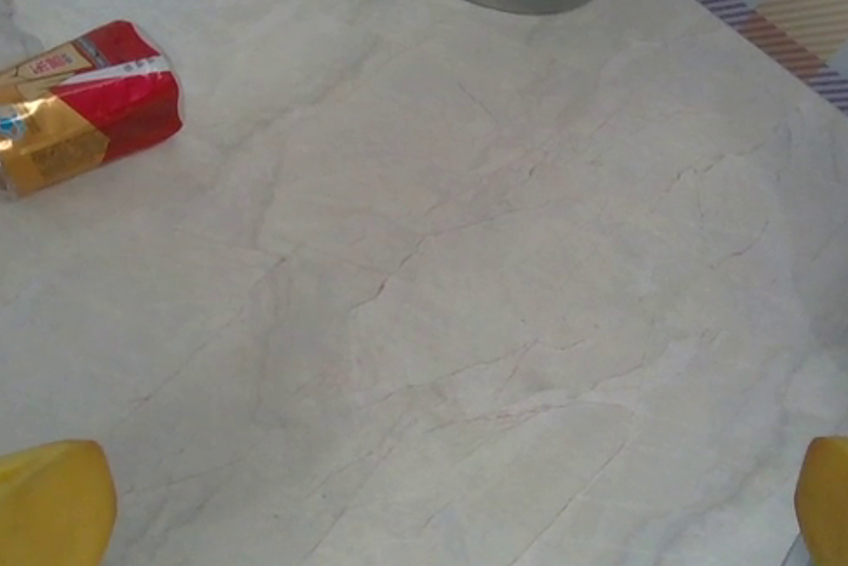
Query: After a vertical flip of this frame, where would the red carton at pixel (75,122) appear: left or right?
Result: Left.
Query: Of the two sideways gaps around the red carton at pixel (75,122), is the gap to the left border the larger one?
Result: No.
